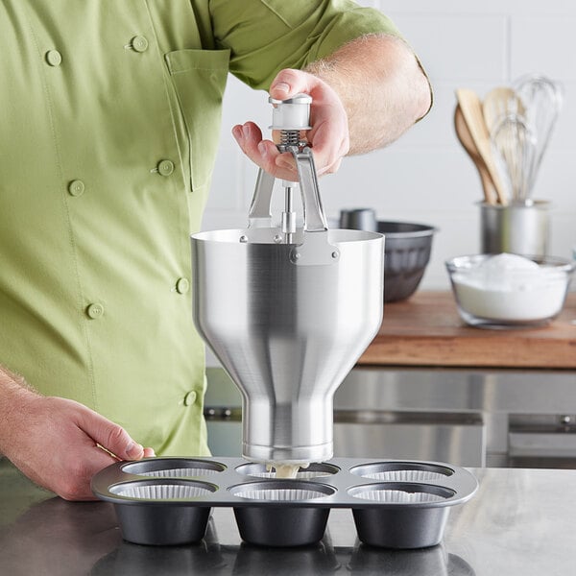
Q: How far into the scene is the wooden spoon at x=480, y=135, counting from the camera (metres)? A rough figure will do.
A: 2.6m
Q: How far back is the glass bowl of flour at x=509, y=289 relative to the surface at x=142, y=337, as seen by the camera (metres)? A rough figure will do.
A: 0.6m
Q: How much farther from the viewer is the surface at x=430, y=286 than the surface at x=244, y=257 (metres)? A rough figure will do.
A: 1.5m
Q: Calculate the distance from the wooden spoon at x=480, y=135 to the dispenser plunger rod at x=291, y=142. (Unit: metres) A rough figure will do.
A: 1.3m
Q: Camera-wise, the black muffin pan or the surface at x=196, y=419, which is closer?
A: the black muffin pan
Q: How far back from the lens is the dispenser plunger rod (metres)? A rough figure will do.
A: 1.4m
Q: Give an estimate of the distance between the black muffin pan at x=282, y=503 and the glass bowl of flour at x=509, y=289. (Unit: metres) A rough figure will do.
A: 1.0m
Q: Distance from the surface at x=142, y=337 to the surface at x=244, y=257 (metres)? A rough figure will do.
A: 0.5m
